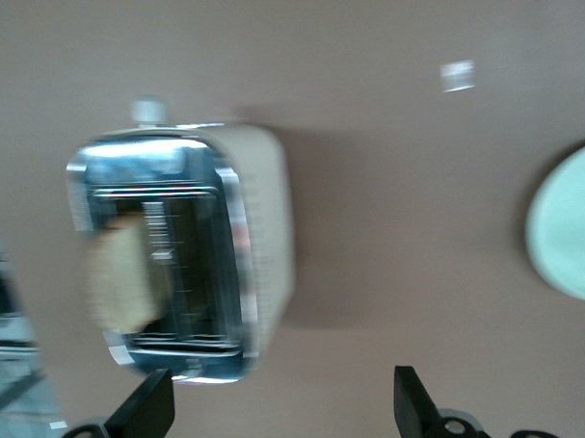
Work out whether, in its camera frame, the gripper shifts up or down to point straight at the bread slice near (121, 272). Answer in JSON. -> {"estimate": "up"}
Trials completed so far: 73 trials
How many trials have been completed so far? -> 73 trials
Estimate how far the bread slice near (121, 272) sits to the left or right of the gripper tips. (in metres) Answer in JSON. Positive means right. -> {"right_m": -0.151}
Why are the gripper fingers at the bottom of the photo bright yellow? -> They are black, not yellow.
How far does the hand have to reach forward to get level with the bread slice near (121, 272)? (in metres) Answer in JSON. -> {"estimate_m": 0.156}
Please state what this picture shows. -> The picture shows a slightly blurred overhead view of a toaster holding bread, with a robotic gripper at the lower edge.
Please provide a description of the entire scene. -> A toaster with a slice of bread in one of its slots is seen from above on a plain brownish-grey surface. A pale turquoise round object is partly visible at the right edge, and a small shiny square piece lies near the upper right. Black gripper fingers appear at the bottom, and another object is partly visible at the lower left.
